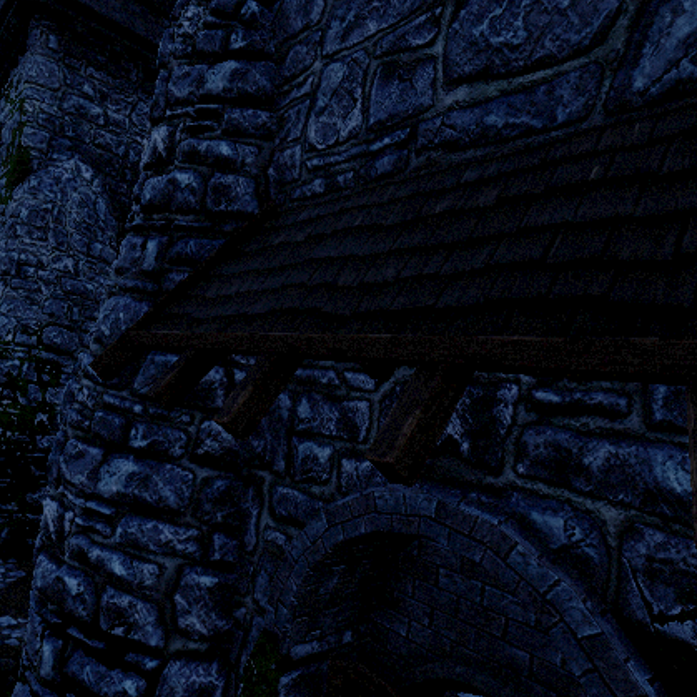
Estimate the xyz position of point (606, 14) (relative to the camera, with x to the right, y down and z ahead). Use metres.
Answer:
(1.44, -1.84, 3.06)

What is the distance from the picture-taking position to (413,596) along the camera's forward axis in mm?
4619

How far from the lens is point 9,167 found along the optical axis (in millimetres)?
15931

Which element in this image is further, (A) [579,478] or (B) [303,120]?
(B) [303,120]

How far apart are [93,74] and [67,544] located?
15.1 m

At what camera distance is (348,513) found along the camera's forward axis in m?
3.85

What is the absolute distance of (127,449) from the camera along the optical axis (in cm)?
542

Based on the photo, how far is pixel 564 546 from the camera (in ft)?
8.92

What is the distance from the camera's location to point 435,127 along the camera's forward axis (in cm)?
391

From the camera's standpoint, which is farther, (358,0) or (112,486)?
(112,486)

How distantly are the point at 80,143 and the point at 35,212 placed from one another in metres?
2.63

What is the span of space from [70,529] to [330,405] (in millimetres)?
3155

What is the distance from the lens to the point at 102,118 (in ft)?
53.5

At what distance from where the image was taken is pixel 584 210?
7.78ft

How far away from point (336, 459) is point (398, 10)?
140 inches

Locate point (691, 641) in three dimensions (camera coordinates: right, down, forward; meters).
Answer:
(1.56, 1.33, 2.23)

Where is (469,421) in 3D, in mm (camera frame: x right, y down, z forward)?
(773, 472, 3293)

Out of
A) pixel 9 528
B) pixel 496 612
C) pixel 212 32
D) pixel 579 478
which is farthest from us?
pixel 9 528

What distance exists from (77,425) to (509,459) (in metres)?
4.66

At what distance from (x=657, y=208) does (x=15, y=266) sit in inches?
618

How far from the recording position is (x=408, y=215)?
335 centimetres

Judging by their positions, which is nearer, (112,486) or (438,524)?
(438,524)

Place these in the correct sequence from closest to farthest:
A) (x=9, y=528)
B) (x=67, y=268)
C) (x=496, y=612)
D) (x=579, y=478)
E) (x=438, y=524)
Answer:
1. (x=579, y=478)
2. (x=438, y=524)
3. (x=496, y=612)
4. (x=9, y=528)
5. (x=67, y=268)
